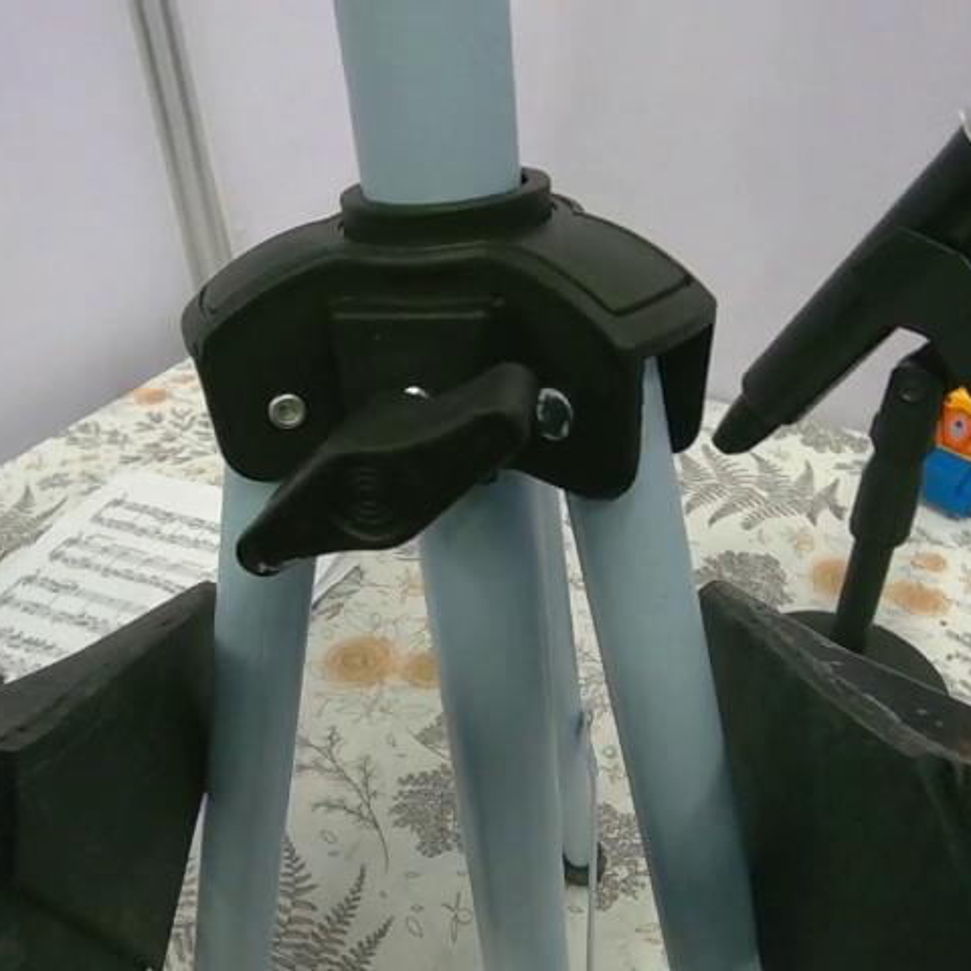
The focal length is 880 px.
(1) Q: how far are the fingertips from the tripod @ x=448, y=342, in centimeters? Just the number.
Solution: 5.4
